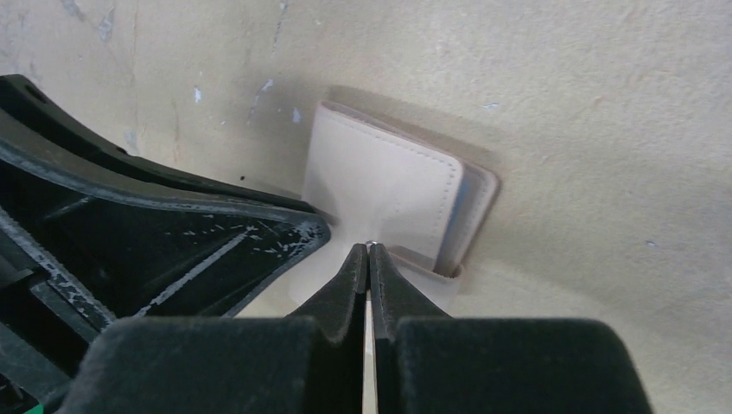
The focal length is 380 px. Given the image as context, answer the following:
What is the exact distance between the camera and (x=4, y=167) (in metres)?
0.098

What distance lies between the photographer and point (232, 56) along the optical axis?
19.1cm

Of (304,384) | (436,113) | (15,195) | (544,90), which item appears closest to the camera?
(304,384)

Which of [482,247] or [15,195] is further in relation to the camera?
[482,247]

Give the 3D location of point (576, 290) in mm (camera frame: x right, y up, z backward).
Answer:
(80, -32, -141)

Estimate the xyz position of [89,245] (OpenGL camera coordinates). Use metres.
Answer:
(-0.085, -0.012, -0.116)

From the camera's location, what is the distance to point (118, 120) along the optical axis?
0.260 m

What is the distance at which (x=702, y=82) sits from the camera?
10.5cm

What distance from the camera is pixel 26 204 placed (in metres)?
0.102

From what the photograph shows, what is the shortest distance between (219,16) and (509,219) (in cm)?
16.7

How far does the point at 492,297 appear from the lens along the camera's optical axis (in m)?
0.160

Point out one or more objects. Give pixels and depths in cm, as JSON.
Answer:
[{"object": "card holder", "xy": [392, 184], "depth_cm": 15.3}]

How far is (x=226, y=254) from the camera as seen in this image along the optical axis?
0.460ft

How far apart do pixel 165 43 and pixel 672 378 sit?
28.4 cm

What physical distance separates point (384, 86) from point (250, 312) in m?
0.180

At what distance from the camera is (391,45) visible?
0.147m

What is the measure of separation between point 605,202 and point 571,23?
0.059m

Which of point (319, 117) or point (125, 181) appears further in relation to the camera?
point (319, 117)
